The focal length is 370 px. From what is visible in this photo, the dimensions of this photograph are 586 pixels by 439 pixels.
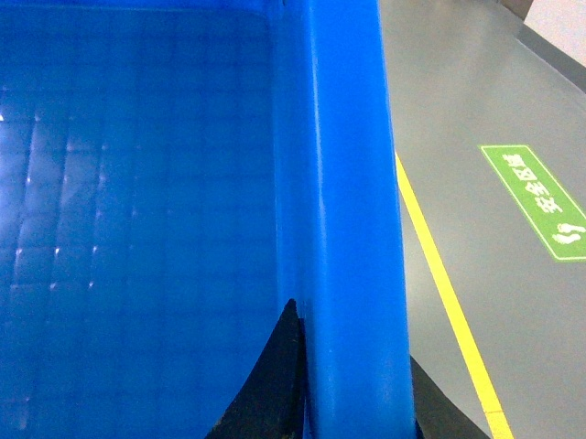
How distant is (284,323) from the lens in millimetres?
80

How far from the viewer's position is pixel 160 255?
21.5 centimetres

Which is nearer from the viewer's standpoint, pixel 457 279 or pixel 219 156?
pixel 219 156

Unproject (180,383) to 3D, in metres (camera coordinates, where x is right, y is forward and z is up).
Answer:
(-0.064, 0.198, -0.084)

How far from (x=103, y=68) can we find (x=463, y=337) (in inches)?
52.17

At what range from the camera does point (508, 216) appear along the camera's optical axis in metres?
1.616

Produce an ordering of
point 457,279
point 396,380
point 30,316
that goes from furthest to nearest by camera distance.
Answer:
point 457,279 → point 30,316 → point 396,380

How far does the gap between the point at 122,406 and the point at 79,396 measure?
0.023 meters

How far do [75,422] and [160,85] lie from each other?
20.3 centimetres

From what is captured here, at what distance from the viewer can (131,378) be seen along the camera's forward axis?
197 millimetres

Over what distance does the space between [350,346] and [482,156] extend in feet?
6.906

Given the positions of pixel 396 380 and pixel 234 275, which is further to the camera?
pixel 234 275

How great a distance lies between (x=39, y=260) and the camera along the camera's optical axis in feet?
0.689

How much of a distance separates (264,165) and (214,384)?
0.430 feet

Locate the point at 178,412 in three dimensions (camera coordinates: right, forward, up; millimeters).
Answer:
(-64, 194, -98)

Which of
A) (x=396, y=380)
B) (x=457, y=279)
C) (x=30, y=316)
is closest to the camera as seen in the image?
(x=396, y=380)

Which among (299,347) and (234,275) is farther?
(234,275)

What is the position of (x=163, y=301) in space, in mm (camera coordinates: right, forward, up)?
(-77, 209, -42)

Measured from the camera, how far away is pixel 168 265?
0.214 metres

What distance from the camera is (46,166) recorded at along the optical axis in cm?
22.4

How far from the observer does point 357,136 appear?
0.223 feet

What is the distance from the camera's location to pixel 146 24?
0.826ft
